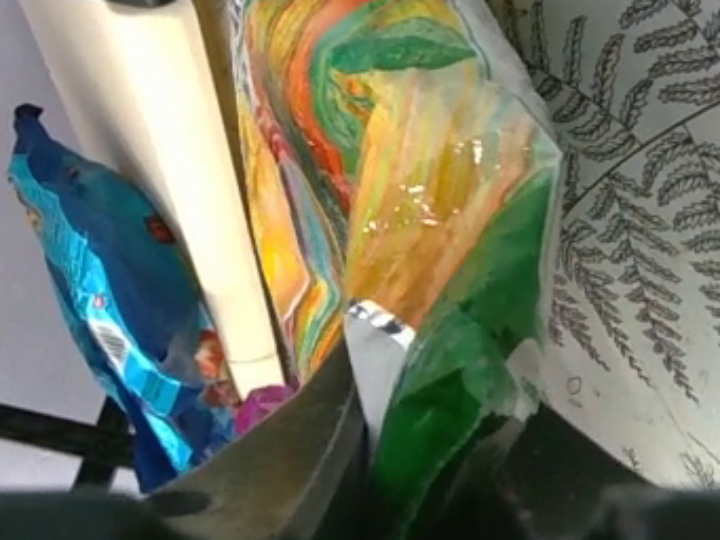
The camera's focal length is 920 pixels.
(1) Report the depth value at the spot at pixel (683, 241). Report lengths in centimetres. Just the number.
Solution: 14.2
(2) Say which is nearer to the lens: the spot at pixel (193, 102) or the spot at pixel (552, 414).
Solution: spot at pixel (552, 414)
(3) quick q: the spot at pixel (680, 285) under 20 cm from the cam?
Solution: yes
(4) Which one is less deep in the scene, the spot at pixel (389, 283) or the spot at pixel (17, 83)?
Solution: spot at pixel (389, 283)
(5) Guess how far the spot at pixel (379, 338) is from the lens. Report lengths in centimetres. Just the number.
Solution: 10.0
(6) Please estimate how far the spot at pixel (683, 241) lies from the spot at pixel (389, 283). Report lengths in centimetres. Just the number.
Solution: 6.3
